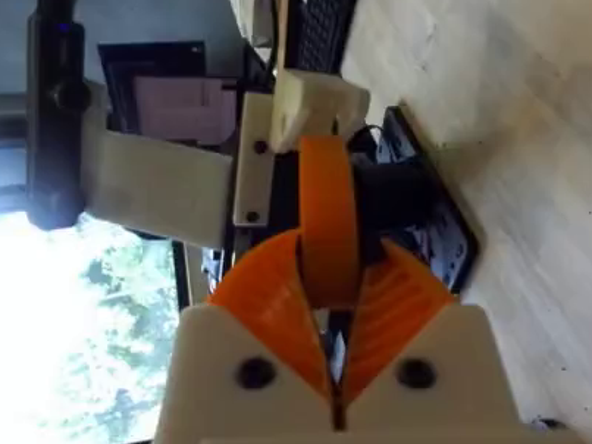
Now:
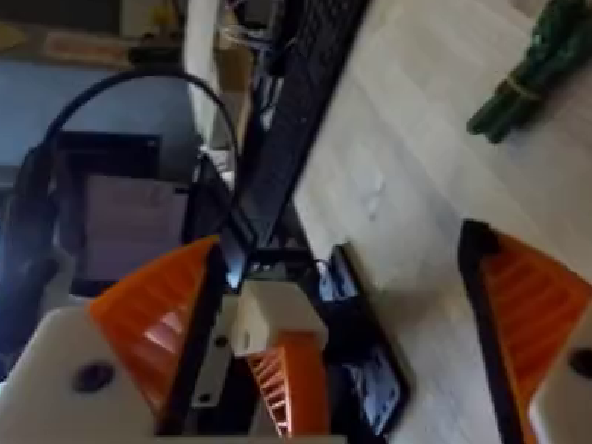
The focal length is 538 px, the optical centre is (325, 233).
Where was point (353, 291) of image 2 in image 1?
[411, 152]
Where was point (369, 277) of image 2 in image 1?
[427, 134]
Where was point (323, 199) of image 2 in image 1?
[372, 60]
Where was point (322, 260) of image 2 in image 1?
[376, 126]
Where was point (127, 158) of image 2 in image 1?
[173, 65]
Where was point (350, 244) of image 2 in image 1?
[405, 104]
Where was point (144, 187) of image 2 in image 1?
[191, 87]
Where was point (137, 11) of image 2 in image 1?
out of view
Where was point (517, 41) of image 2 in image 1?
out of view
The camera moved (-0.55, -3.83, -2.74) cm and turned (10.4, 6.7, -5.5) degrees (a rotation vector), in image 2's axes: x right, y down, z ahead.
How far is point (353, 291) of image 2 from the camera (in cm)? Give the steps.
Same point in image 1: (411, 152)
Lens distortion: small
Without the rotation = (411, 152) rotated by (-10.4, -6.7, 5.5) degrees = (349, 256)
Shift in y = 256 − 291 = -35 px
Pixels from centre = 256 − 233 = 23 px
Depth = (focal length × move down − pixels from centre × move ahead) ÷ shift = (538 × (-3.83) − 23 × (-2.74)) ÷ (-35) = (-2060.54 − (-63.02)) ÷ (-35) = -1997.52 ÷ (-35) = 57.1 cm
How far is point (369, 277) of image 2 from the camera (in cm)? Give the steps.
Same point in image 1: (427, 134)
Lens distortion: small
Without the rotation = (427, 134) rotated by (-10.4, -6.7, 5.5) degrees = (366, 240)
Shift in y = 240 − 277 = -37 px
Pixels from centre = 240 − 233 = 7 px
Depth = (focal length × move down − pixels from centre × move ahead) ÷ shift = (538 × (-3.83) − 7 × (-2.74)) ÷ (-37) = (-2060.54 − (-19.18)) ÷ (-37) = -2041.36 ÷ (-37) = 55.2 cm
